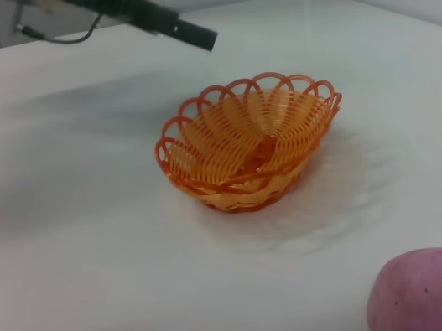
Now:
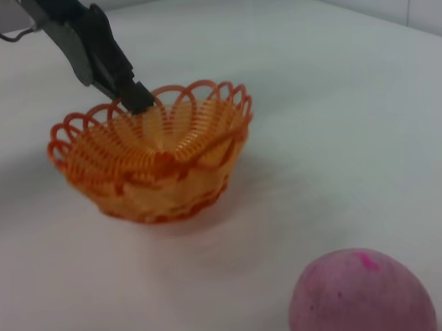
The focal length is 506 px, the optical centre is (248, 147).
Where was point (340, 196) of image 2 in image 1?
[410, 199]
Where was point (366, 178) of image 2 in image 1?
[436, 183]
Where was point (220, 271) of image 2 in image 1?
[291, 265]
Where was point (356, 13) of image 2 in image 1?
[417, 20]
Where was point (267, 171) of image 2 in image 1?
[334, 172]
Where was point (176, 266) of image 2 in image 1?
[248, 258]
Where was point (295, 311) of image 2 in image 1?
[377, 305]
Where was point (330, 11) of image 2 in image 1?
[390, 18]
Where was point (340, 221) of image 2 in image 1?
[412, 224]
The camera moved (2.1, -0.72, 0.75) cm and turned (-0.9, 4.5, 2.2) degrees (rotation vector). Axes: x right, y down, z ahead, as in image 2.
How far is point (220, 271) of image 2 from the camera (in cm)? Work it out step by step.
In image 1: (291, 265)
Lens distortion: small
Without the rotation = (291, 265) rotated by (0.9, -4.5, -2.2) degrees = (255, 255)
Disparity in x = 255 - 220 = 35 px
Pixels from centre = 255 - 248 = 7 px
Depth = (focal length * move right - pixels from centre * move ahead) / disparity = (506 * 2.1 - 7 * 0.75) / 35 = (1062.6 - 5.25) / 35 = 1057.35 / 35 = 30.2 cm
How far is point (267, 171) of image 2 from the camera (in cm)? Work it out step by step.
In image 1: (334, 172)
Lens distortion: small
Without the rotation = (334, 172) rotated by (0.9, -4.5, -2.2) degrees = (294, 161)
Disparity in x = 294 - 267 = 27 px
Pixels from centre = 294 - 248 = 46 px
Depth = (focal length * move right - pixels from centre * move ahead) / disparity = (506 * 2.1 - 46 * 0.75) / 27 = (1062.6 - 34.5) / 27 = 1028.1 / 27 = 38.1 cm
